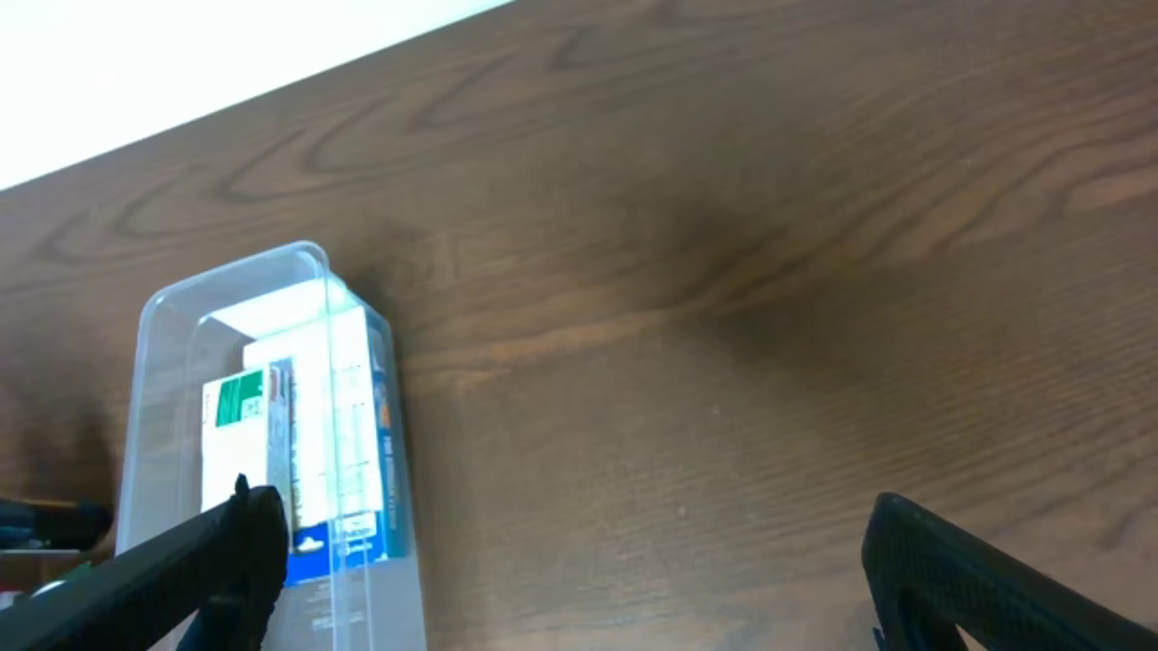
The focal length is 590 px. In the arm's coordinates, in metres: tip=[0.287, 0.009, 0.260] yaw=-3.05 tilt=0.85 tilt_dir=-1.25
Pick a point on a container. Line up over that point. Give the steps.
Container: at (272, 295)
Where the gripper would land: (692, 560)
Offset right in the image: about -0.270 m
Offset up in the image: about 0.168 m
Image right, in the arm's axes = (cos(yaw), sin(yaw)) = (cos(-3.05), sin(-3.05)) = (-0.996, -0.091)
Image up, in the arm's axes = (-sin(yaw), cos(yaw)) = (0.091, -0.996)
Move = offset right * image right + offset up * image up = -0.270 * (-0.996, -0.091) + 0.168 * (0.091, -0.996) = (0.284, -0.143) m
New position = tip + move = (0.287, 0.009) + (0.284, -0.143) = (0.571, -0.134) m
Length of the move = sqrt(0.284^2 + (-0.143)^2) = 0.318 m
Lined up to begin with (within 0.02 m)? 0.318 >= 0.02, so no
